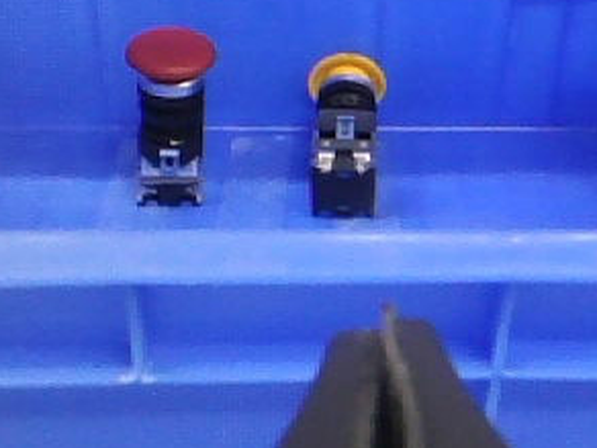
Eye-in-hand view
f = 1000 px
the dark red button span across	3.7 cm
the dark red button depth (from camera)	41.9 cm
